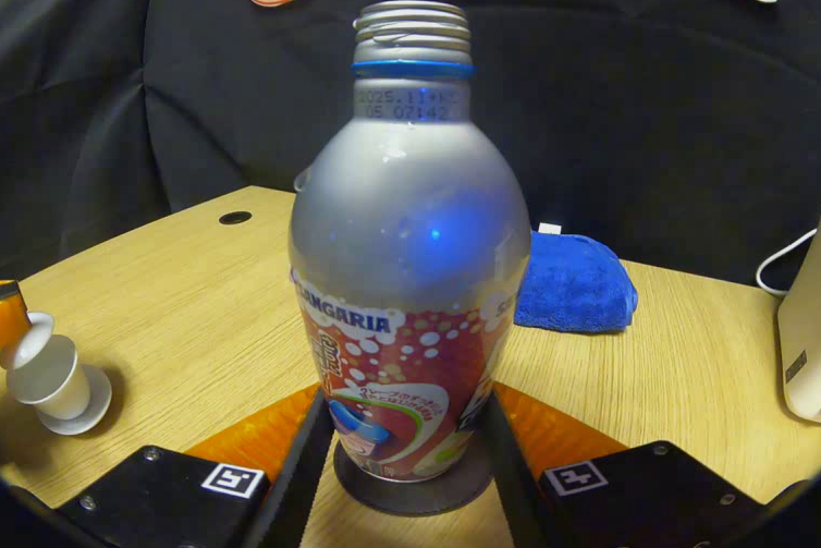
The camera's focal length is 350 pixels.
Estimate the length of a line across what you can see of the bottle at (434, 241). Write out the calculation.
Actual size ≈ 6.0 cm
Endpoints: (290, 241), (529, 241)
Size in the image = 529 - 290 = 239 px
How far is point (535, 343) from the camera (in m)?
0.289
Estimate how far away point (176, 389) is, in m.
0.230
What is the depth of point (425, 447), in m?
0.109
